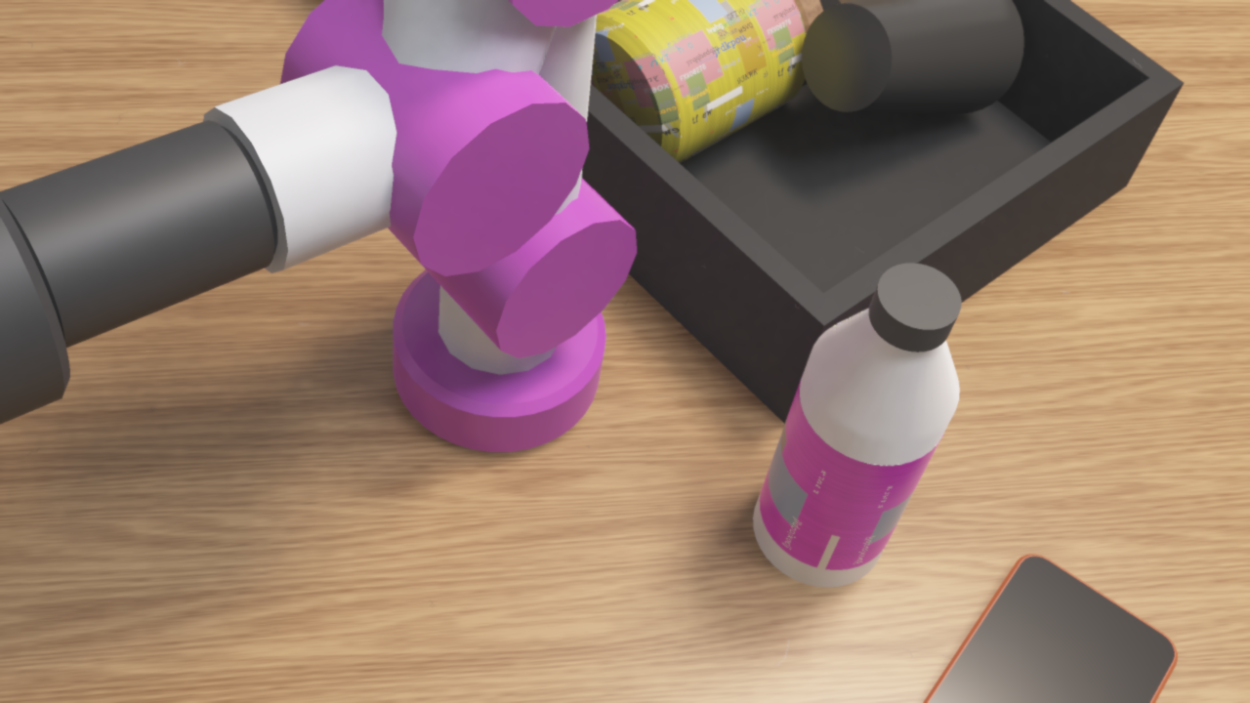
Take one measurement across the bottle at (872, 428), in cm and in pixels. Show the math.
Real size ≈ 5.6 cm
Endpoints: (797, 390), (930, 457)
Size in the image = √((930 − 797)² + (457 − 390)²) = 149 px
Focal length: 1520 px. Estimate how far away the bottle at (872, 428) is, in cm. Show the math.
Distance from the camera = focal length × real size ÷ size in the image = 1520 × 5.6 ÷ 149 = 57.1 cm
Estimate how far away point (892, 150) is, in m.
0.803
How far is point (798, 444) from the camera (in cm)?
58.8
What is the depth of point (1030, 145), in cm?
81.8
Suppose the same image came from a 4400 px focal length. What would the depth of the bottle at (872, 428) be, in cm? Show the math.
Distance from the camera = focal length × real size ÷ size in the image = 4400 × 5.6 ÷ 149 = 165.4 cm
